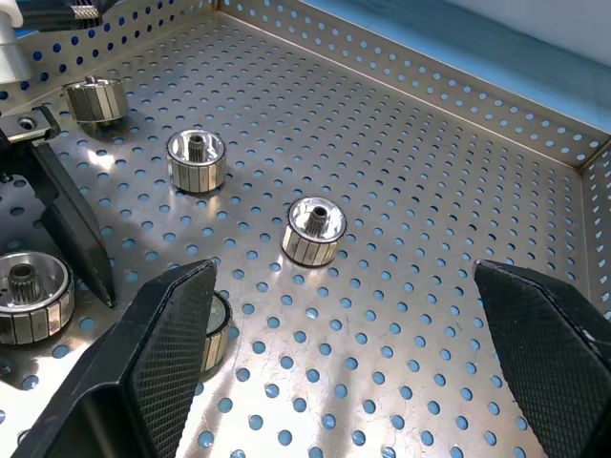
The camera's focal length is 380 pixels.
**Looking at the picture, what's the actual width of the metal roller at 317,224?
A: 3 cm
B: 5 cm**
A

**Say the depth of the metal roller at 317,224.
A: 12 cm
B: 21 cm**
B

